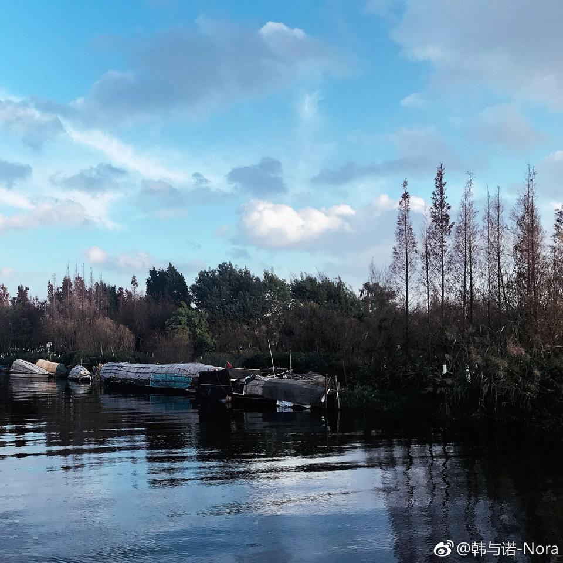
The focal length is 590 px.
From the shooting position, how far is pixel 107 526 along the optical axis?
848 centimetres

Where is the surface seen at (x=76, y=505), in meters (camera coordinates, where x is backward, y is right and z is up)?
(-9.69, -3.39, -3.71)

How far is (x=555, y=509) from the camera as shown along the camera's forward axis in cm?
909

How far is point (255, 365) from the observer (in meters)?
37.9

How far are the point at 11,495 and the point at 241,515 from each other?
4.50 metres

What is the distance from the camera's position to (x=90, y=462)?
13.6 meters

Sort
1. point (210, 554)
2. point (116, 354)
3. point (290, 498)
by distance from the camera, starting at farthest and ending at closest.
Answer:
1. point (116, 354)
2. point (290, 498)
3. point (210, 554)

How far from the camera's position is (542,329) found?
1977cm

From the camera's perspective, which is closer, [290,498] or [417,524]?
[417,524]

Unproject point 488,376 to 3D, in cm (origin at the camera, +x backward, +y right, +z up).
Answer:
(-1891, 667, -307)

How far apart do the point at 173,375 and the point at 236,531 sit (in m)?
29.5

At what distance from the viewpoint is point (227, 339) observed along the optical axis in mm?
46656

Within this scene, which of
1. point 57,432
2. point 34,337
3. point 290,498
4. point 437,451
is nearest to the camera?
point 290,498

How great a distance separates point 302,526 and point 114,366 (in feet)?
124

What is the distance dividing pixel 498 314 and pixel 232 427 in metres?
11.3

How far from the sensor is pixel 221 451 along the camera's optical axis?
15031 millimetres

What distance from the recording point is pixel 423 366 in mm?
25469

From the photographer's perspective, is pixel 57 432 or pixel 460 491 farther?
pixel 57 432

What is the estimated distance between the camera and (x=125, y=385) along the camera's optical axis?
1702 inches

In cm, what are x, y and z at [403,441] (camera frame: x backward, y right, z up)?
(-1623, 337, -444)

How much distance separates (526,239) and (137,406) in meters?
19.9

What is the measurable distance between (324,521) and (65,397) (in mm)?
28225

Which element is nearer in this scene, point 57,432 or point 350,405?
point 57,432
